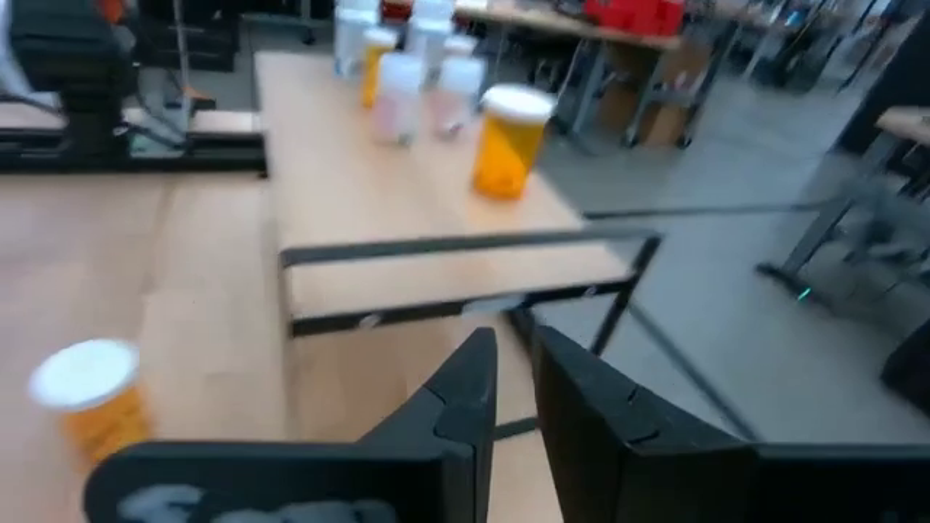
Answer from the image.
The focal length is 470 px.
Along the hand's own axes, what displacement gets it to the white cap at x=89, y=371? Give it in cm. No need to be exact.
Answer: left: 22cm / down: 9cm / forward: 12cm
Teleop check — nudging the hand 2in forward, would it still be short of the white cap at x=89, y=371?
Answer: yes
